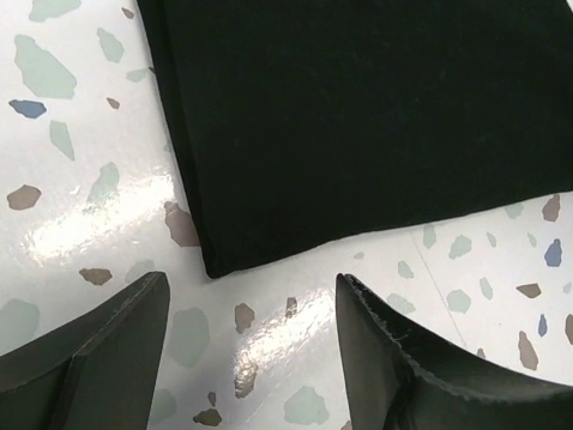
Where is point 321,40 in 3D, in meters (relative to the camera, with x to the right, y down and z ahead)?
(0.016, -0.079, 0.210)

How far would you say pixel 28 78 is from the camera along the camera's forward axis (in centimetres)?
16.0

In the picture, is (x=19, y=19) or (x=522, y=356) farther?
(x=522, y=356)

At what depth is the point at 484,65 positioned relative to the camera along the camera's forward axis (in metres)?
0.256

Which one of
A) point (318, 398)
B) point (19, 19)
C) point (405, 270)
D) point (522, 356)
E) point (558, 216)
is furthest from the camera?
point (558, 216)

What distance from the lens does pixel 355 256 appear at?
20.7 centimetres

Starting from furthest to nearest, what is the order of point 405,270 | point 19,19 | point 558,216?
1. point 558,216
2. point 405,270
3. point 19,19

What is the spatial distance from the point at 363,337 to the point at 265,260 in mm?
84

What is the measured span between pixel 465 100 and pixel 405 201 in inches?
2.84

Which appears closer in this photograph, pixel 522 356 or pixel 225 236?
pixel 225 236

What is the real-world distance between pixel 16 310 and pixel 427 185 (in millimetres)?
179

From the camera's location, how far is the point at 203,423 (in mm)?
167

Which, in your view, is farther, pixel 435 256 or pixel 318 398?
pixel 435 256

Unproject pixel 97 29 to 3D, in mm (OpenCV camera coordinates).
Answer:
(-72, -70, 173)

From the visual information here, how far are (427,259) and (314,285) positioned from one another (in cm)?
6.3

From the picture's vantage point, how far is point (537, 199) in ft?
0.872

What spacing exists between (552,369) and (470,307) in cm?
6.4

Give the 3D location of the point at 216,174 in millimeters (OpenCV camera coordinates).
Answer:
(-27, -16, 180)

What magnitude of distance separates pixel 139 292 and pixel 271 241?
0.074m

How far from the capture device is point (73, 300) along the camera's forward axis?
0.155 meters

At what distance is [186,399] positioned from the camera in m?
0.166

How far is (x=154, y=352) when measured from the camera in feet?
0.419

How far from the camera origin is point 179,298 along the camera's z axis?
171 millimetres
